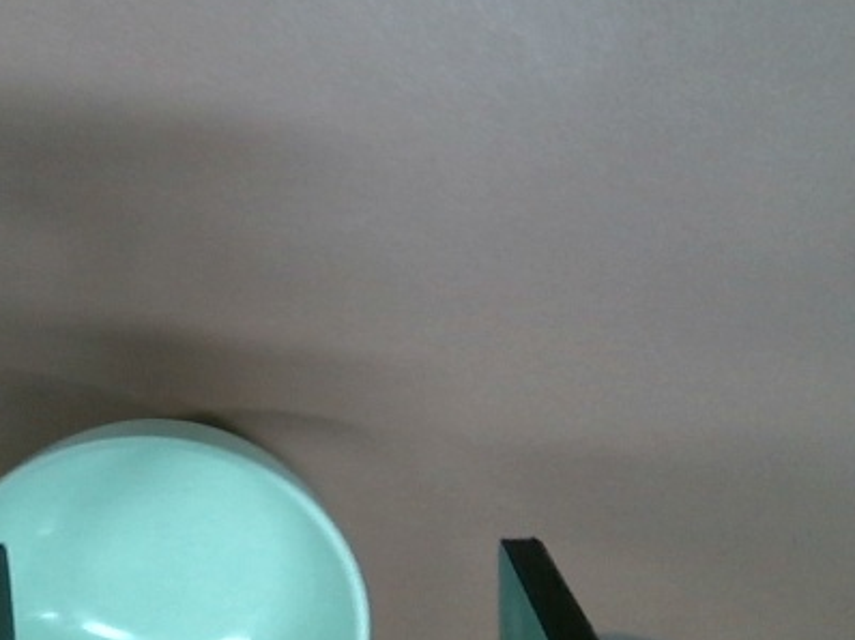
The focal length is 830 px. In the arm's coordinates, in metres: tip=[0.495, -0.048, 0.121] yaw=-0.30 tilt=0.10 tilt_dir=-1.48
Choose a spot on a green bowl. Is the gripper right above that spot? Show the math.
Green bowl: pixel (190, 602)
Going straight down, the gripper lands at: (262, 353)
Gap right in the picture ≈ -0.027 m
Gap up in the picture ≈ -0.088 m
Picture right, in the arm's axes = (cos(yaw), sin(yaw)) = (cos(-0.30), sin(-0.30)) = (0.955, -0.296)
Picture up, in the arm's axes = (-sin(yaw), cos(yaw)) = (0.296, 0.955)
Move = gap right · picture right + gap up · picture up = -0.027 · (0.955, -0.296) + (-0.088) · (0.296, 0.955) = (-0.052, -0.076) m
New position = tip + move = (0.495, -0.048) + (-0.052, -0.076) = (0.443, -0.124) m
Distance to move = √((-0.052)² + (-0.076)²) = 0.092 m
Lined up (within 0.02 m)? 0.092 ≥ 0.02, so no
